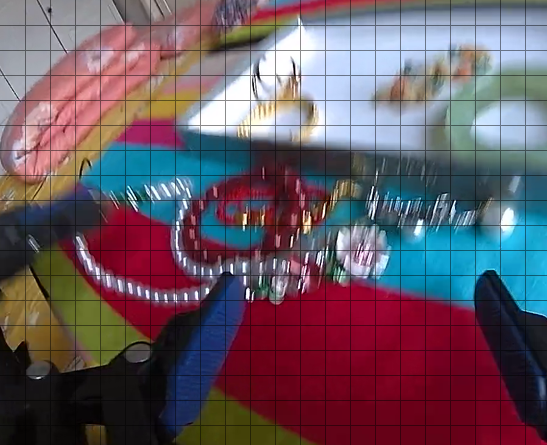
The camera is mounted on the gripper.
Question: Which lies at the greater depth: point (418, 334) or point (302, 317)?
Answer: point (302, 317)

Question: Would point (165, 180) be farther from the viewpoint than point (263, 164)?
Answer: yes

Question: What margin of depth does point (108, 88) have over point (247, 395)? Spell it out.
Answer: one hundred six centimetres

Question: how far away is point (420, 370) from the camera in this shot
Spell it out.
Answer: twelve centimetres

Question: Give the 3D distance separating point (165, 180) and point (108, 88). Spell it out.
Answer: one hundred thirteen centimetres

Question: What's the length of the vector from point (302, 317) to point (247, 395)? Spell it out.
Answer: four centimetres

